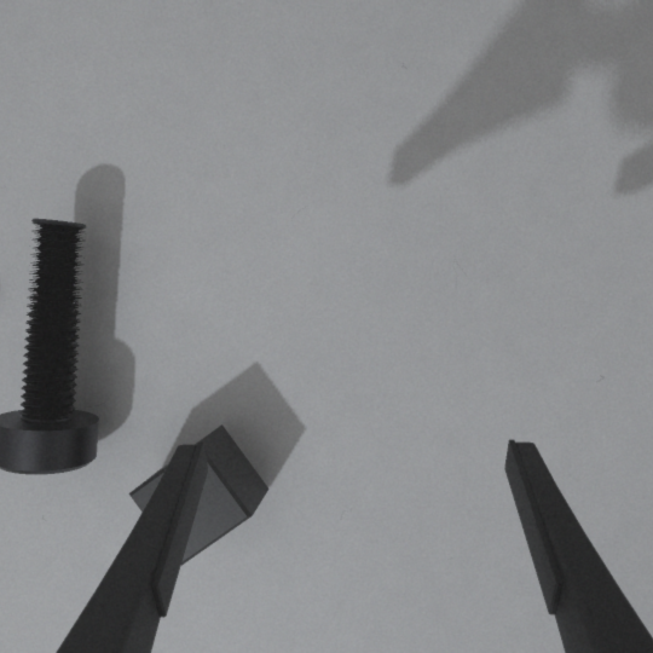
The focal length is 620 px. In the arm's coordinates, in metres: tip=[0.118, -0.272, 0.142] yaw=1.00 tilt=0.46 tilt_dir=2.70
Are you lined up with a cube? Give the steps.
Cube: pixel (220, 493)
Spot straight below the gripper: (370, 391)
Error right in the image: about -0.043 m
Error up in the image: about -0.025 m
Image right, in the arm's axes = (cos(yaw), sin(yaw)) = (cos(1.00), sin(1.00)) = (0.540, 0.841)
Image up, in the arm's axes = (-sin(yaw), cos(yaw)) = (-0.841, 0.540)
Move = error right * image right + error up * image up = -0.043 * (0.540, 0.841) + (-0.025) * (-0.841, 0.540) = (-0.002, -0.050) m
Target = tip + move = (0.118, -0.272) + (-0.002, -0.050) = (0.116, -0.322) m
Length of the move = sqrt((-0.002)^2 + (-0.050)^2) = 0.050 m
Lined up (within 0.02 m)? 0.050 >= 0.02, so no
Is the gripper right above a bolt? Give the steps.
Bolt: pixel (48, 369)
Spot straight below the gripper: (370, 391)
Error right in the image: about -0.098 m
Error up in the image: about 0.010 m
Image right, in the arm's axes = (cos(yaw), sin(yaw)) = (cos(1.00), sin(1.00)) = (0.540, 0.841)
Image up, in the arm's axes = (-sin(yaw), cos(yaw)) = (-0.841, 0.540)
Move = error right * image right + error up * image up = -0.098 * (0.540, 0.841) + 0.010 * (-0.841, 0.540) = (-0.061, -0.077) m
Target = tip + move = (0.118, -0.272) + (-0.061, -0.077) = (0.057, -0.349) m
Length of the move = sqrt((-0.061)^2 + (-0.077)^2) = 0.098 m
Lined up (within 0.02 m)? 0.098 >= 0.02, so no
